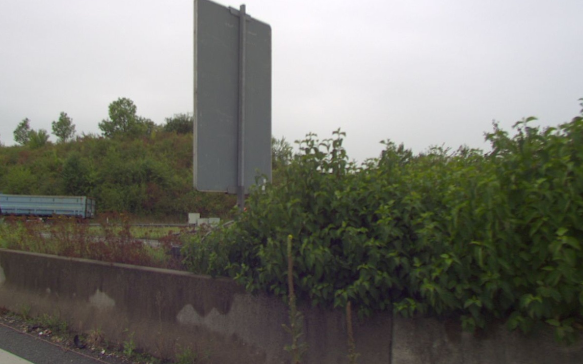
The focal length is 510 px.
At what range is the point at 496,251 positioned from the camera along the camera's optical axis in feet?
9.42

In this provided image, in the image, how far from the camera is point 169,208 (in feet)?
209

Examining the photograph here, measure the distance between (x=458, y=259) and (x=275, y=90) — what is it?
3682 mm

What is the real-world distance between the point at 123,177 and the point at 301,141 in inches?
2509

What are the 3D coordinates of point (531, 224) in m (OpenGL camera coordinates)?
(1.21, -0.22, -2.83)

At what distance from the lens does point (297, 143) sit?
4.08 m

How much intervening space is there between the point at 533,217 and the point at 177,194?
64123mm

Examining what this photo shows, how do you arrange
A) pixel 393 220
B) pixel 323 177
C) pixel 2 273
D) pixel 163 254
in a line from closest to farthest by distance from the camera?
pixel 393 220
pixel 323 177
pixel 163 254
pixel 2 273

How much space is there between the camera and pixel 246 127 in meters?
5.65

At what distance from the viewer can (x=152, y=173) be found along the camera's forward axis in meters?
65.6

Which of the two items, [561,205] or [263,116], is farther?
[263,116]

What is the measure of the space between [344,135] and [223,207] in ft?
208

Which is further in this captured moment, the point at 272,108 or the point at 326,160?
the point at 272,108

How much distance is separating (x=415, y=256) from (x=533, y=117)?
3.25 ft

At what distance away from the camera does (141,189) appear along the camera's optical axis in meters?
62.0

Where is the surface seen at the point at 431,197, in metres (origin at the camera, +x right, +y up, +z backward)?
(0.88, -0.10, -3.44)

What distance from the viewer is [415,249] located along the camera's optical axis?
336 cm

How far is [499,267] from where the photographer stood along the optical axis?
10.3ft

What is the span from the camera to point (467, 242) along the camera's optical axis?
3136 mm

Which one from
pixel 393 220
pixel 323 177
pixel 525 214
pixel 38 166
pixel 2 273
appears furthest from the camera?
pixel 38 166

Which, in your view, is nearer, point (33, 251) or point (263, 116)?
point (263, 116)

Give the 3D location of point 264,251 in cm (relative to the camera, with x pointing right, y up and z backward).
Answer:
(-21, -53, -396)

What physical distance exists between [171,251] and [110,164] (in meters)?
62.8
